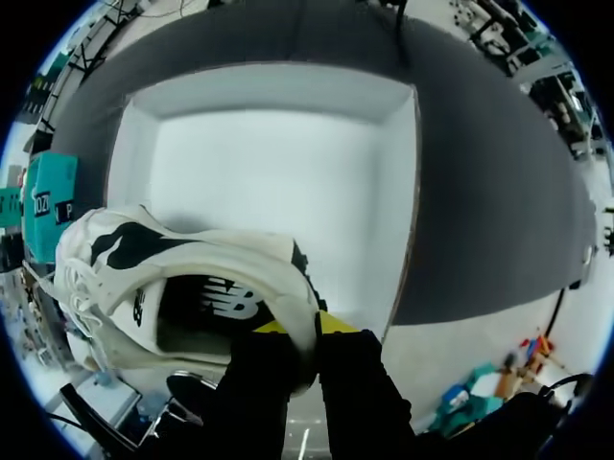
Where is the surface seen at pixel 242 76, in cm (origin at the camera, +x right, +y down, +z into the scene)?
(-7.2, -17.5, 16.4)

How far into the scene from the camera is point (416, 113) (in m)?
0.157

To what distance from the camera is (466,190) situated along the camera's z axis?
0.263m

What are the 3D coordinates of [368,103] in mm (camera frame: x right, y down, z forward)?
(76, -164, 205)

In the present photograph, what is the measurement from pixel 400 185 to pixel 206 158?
265 millimetres

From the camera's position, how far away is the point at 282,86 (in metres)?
0.191

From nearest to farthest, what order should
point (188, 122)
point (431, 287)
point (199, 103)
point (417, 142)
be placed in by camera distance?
1. point (417, 142)
2. point (199, 103)
3. point (188, 122)
4. point (431, 287)

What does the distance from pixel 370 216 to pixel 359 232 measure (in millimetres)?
28

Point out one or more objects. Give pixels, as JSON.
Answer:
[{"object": "dark insole", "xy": [206, 307]}]

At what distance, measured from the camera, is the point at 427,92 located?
24.0 centimetres

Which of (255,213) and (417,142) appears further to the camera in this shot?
(255,213)

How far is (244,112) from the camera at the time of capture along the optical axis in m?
0.250

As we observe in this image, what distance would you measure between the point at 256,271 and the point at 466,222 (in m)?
0.348

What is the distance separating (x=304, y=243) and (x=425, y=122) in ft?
0.902

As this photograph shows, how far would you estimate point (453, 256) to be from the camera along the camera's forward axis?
278mm

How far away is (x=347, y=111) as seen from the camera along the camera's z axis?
242mm

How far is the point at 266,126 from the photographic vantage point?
0.253 metres

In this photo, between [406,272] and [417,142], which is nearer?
[417,142]
